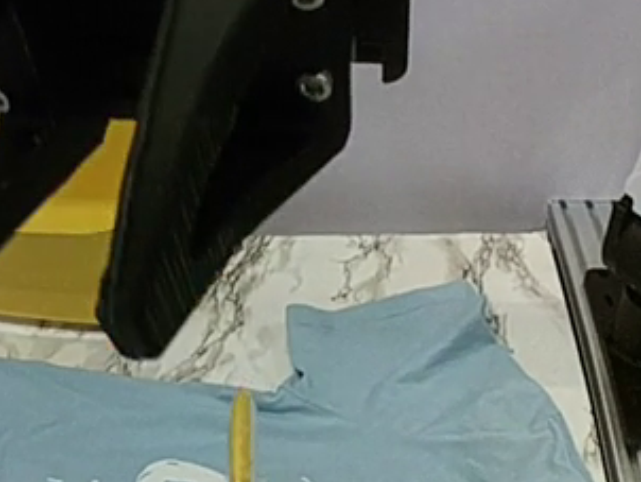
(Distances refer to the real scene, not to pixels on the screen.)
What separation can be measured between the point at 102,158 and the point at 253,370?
1.015ft

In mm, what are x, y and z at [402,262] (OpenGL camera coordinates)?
(77, -20, -672)

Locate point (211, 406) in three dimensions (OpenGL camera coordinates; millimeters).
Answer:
(-83, -129, -541)

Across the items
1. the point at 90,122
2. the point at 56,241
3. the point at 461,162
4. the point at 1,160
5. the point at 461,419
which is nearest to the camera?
the point at 1,160

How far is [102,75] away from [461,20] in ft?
1.759

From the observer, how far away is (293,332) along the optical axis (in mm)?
595

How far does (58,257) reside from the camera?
565mm

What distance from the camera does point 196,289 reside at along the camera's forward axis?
0.350 feet

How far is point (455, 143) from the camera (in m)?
0.705

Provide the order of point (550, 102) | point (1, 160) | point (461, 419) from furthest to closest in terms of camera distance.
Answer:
point (550, 102) → point (461, 419) → point (1, 160)

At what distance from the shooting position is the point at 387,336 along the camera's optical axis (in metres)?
0.590

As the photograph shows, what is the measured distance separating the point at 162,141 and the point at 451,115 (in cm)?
62.4

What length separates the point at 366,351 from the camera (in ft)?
1.894

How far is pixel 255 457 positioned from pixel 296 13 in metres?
0.429

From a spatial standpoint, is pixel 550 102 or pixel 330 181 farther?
pixel 330 181

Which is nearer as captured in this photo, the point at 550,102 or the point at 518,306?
the point at 518,306

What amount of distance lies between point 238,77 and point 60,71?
0.199 ft

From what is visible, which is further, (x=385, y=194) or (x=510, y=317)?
(x=385, y=194)

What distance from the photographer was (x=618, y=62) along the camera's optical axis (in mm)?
634

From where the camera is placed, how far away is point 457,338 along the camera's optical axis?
0.572 m

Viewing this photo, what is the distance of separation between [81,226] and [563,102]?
520mm

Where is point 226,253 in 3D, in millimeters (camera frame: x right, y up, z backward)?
(-15, -2, -117)

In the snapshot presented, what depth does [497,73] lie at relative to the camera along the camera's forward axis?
0.655 m
